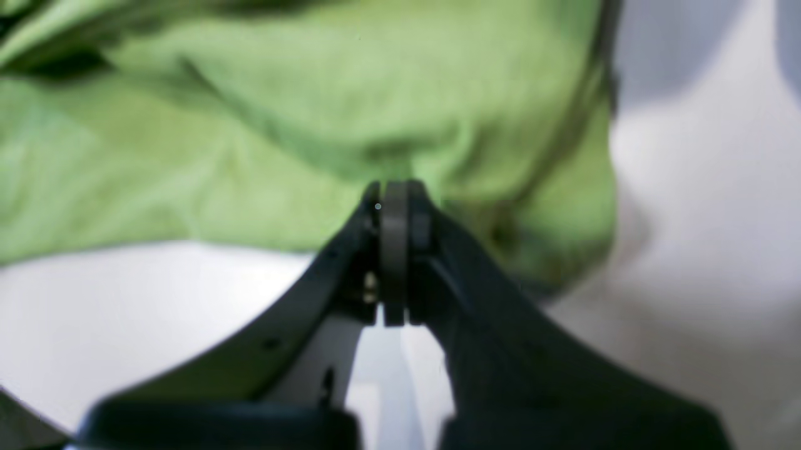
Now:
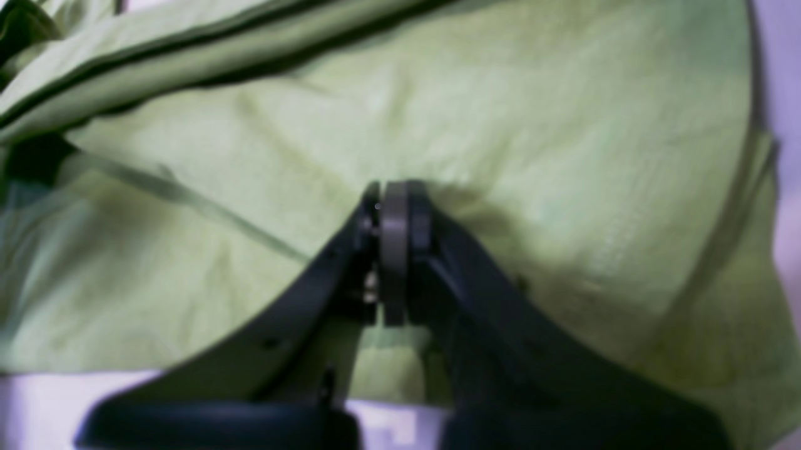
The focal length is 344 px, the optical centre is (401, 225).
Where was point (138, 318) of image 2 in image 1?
[147, 196]
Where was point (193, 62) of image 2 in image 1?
out of view
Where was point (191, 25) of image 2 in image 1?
out of view
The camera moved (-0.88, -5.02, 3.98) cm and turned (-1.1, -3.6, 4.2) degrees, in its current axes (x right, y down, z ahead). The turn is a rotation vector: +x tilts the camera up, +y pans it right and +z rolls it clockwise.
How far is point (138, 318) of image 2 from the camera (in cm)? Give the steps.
In image 1: (147, 196)
Lens distortion: small
Without the rotation = (147, 196) rotated by (1.1, 3.6, -4.2) degrees = (177, 208)
Shift in y = 208 - 318 = -110 px
Pixels from centre = 208 - 225 = -17 px
Depth = (focal length * move down - pixels from centre * move ahead) / shift = (344 * (-5.02) - (-17) * 3.98) / (-110) = (-1726.88 - (-67.66)) / (-110) = -1659.22 / (-110) = 15.1 cm
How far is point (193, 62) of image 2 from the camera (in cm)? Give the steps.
In image 1: out of view, so can't triangulate
Estimated depth: about 14.8 cm
